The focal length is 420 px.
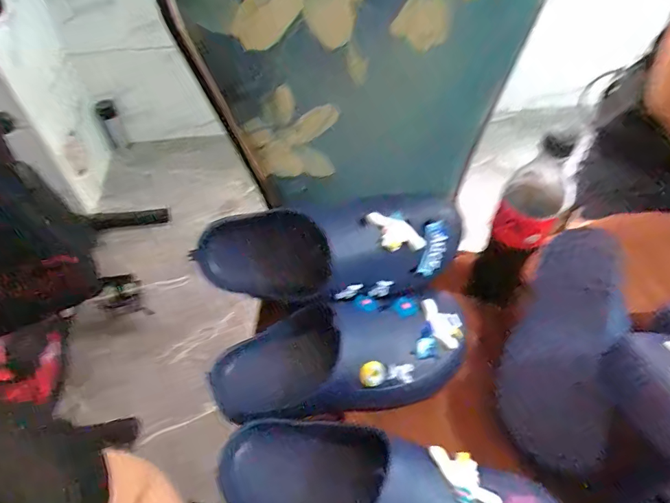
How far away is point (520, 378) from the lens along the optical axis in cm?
43.2

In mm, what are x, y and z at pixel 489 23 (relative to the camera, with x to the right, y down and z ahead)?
(180, -265, 488)

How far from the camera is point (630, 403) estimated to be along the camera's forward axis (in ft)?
1.15

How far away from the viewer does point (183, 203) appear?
60.91 inches

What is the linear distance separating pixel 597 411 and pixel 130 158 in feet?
5.29

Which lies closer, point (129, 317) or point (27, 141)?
point (27, 141)

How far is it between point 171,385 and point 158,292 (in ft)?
0.98

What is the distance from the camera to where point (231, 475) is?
1.285 feet

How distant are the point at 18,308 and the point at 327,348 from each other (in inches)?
21.12

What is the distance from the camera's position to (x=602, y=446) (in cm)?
36.9

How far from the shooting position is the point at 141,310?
119.6 centimetres

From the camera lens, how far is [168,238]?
132.5 centimetres

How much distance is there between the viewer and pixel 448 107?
538 mm

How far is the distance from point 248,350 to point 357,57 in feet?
1.11

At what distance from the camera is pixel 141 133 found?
171.4 centimetres

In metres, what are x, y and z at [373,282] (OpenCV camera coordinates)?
(0.043, 0.034, 0.465)

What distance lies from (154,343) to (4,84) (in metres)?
0.75

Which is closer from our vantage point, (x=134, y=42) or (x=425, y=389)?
(x=425, y=389)

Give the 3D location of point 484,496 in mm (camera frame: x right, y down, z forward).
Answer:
(123, 202, 346)

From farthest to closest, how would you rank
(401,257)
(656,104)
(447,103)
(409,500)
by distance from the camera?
(656,104), (447,103), (401,257), (409,500)

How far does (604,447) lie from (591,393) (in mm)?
45

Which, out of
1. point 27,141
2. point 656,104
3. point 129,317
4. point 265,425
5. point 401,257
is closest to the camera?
point 265,425

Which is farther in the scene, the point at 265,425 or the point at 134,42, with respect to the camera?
the point at 134,42
